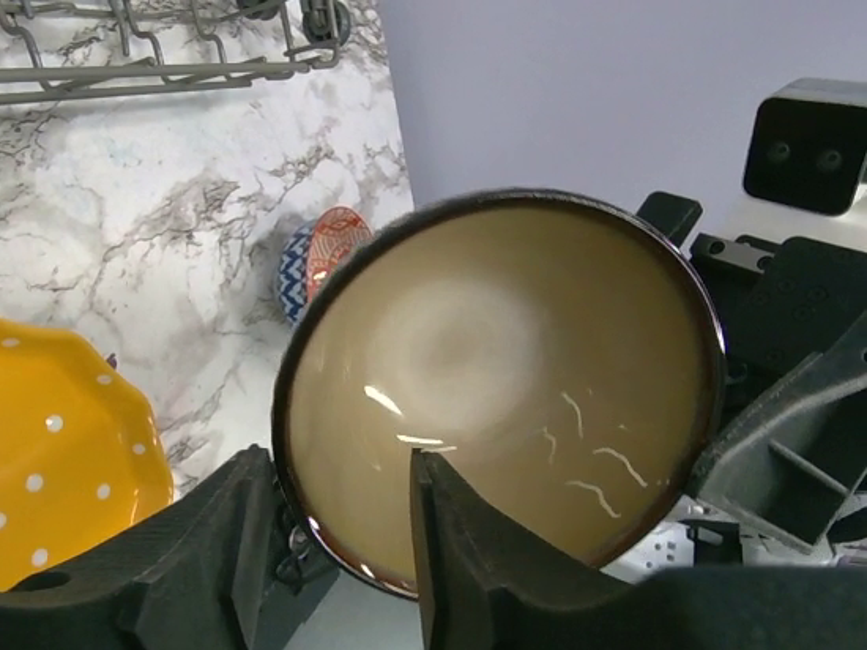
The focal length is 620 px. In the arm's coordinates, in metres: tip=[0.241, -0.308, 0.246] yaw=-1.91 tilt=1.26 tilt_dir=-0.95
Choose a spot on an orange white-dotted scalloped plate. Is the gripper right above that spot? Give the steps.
Orange white-dotted scalloped plate: at (10, 453)
Spot straight below the gripper: (298, 462)
Gap right in the picture ≈ 0.028 m, ignoring height (the point only appears left of the landing spot because of the viewpoint)
Gap up in the picture ≈ -0.007 m
Picture right, in the arm's axes = (cos(yaw), sin(yaw)) = (cos(-1.91), sin(-1.91)) = (-0.333, -0.943)
Picture up, in the arm's axes = (-sin(yaw), cos(yaw)) = (0.943, -0.333)
Move = gap right · picture right + gap up · picture up = 0.028 · (-0.333, -0.943) + (-0.007) · (0.943, -0.333) = (-0.016, -0.024) m
Target = tip + move = (0.241, -0.308) + (-0.016, -0.024) = (0.225, -0.332) m
Length of the move = √((-0.016)² + (-0.024)²) = 0.029 m
Lined up (within 0.02 m)? 0.029 ≥ 0.02, so no
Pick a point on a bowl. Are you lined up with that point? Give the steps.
Bowl: at (525, 335)
Spot straight below the gripper: (298, 462)
Gap right in the picture ≈ 0.042 m
Gap up in the picture ≈ 0.033 m
Picture right, in the arm's axes = (cos(yaw), sin(yaw)) = (cos(-1.91), sin(-1.91)) = (-0.333, -0.943)
Picture up, in the arm's axes = (-sin(yaw), cos(yaw)) = (0.943, -0.333)
Move = gap right · picture right + gap up · picture up = 0.042 · (-0.333, -0.943) + 0.033 · (0.943, -0.333) = (0.017, -0.051) m
Target = tip + move = (0.241, -0.308) + (0.017, -0.051) = (0.258, -0.359) m
Length of the move = √(0.017² + (-0.051)²) = 0.054 m
Lined up (within 0.02 m)? 0.054 ≥ 0.02, so no
